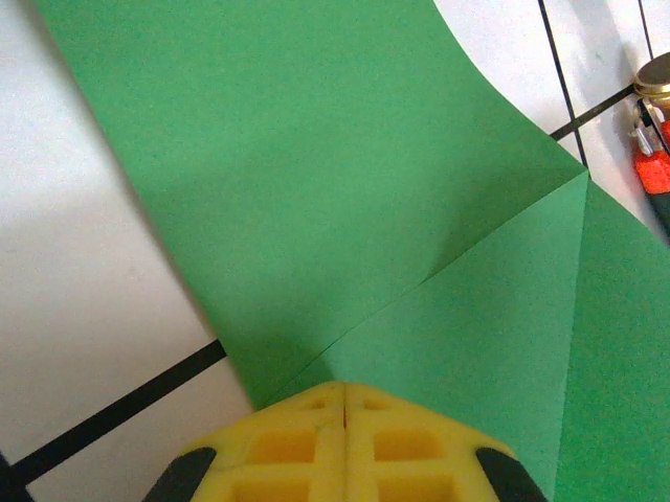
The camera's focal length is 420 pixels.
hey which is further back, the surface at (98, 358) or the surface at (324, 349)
The surface at (324, 349)
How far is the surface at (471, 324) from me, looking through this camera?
12.3 centimeters
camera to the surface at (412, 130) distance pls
11.4 centimeters
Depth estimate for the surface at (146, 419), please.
7.3 centimeters
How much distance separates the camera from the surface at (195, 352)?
7.9 centimeters
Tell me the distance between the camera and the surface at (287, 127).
9.2 centimeters
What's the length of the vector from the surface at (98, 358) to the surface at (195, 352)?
1.6 centimeters
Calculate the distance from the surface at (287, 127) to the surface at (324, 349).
5.1 centimeters
